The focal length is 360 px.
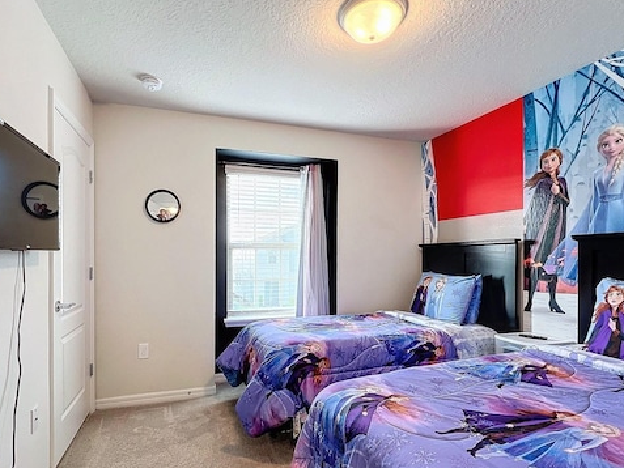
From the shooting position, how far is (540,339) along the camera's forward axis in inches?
103

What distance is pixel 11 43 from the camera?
1.54 meters

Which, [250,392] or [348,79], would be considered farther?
[348,79]

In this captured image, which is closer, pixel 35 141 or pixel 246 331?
pixel 35 141

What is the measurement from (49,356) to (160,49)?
6.26 ft

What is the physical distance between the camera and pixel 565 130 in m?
2.70

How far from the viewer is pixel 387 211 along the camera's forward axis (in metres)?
3.98

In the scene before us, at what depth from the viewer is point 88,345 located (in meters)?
2.64

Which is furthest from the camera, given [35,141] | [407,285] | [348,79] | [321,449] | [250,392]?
[407,285]

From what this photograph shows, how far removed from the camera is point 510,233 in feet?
10.2

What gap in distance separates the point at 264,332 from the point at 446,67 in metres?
2.23

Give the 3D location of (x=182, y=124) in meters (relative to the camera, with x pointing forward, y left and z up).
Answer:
(3.17, 1.15, 0.95)

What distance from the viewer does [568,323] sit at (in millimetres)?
2555

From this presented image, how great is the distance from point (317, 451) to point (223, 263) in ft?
7.63

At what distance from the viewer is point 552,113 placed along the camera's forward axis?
9.13 feet

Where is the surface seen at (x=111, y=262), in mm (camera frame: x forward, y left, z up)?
(2875, 1674, -242)

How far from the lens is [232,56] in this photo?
2.32 m

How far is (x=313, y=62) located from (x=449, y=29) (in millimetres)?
808

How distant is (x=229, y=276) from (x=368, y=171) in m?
1.84

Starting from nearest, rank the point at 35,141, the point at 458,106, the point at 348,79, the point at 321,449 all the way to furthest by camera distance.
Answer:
the point at 321,449 < the point at 35,141 < the point at 348,79 < the point at 458,106

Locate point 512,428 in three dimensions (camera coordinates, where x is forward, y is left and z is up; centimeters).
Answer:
(112, -63, -62)

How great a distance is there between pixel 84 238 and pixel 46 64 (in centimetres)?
123

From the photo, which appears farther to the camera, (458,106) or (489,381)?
(458,106)
